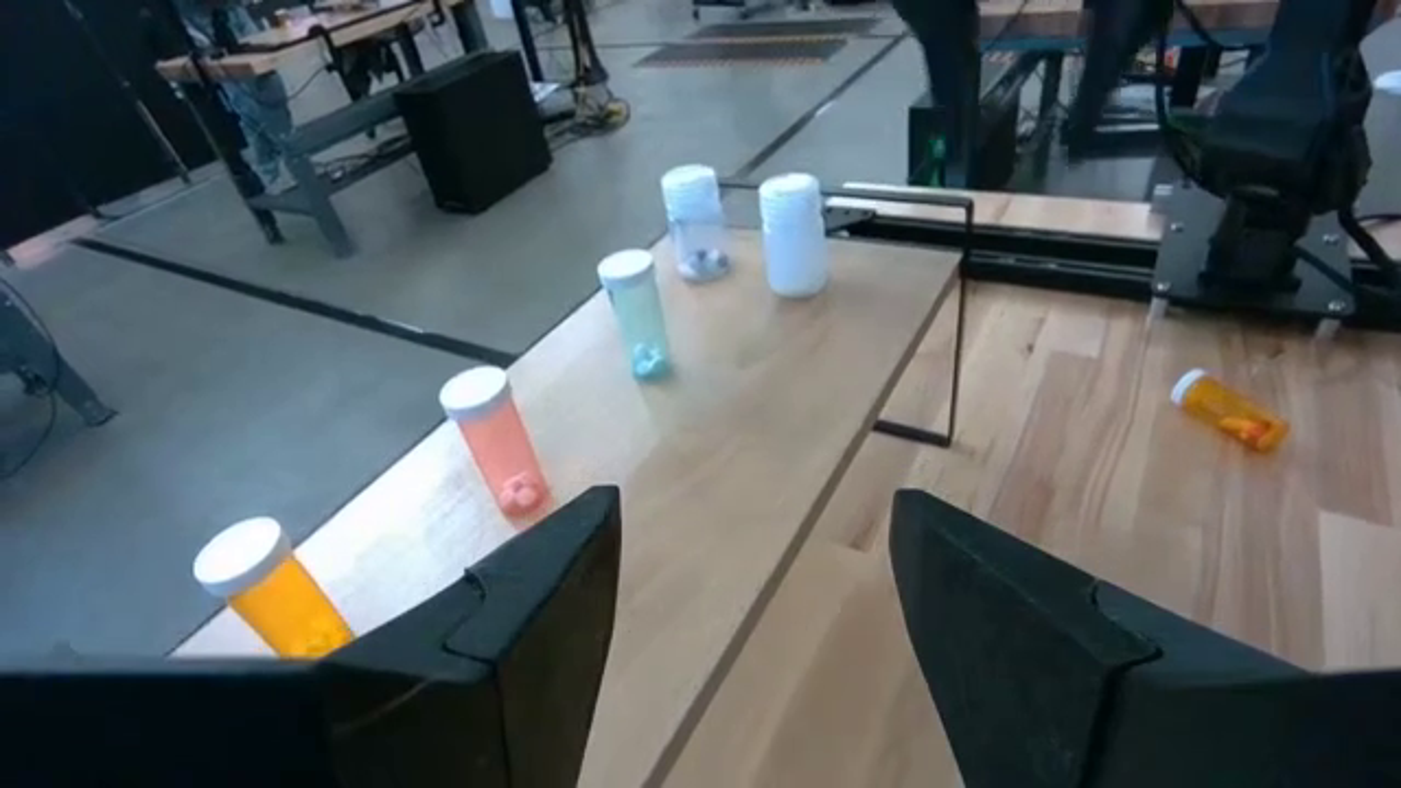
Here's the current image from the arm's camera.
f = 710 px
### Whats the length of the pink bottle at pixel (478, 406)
65 mm

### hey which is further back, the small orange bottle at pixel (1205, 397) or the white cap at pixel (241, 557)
The small orange bottle

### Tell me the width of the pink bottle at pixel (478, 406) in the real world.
22 mm

